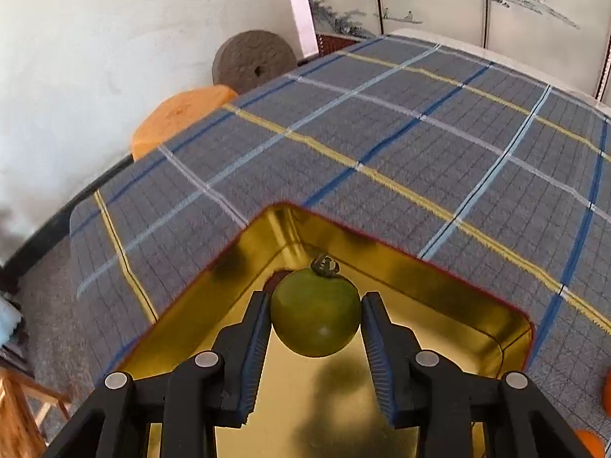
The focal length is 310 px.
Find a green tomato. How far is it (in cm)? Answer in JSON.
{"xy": [316, 312], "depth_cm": 10.2}
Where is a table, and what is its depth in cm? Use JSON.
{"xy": [416, 122], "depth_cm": 30.9}
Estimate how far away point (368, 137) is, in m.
0.304
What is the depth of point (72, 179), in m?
1.203
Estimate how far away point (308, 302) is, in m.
0.104
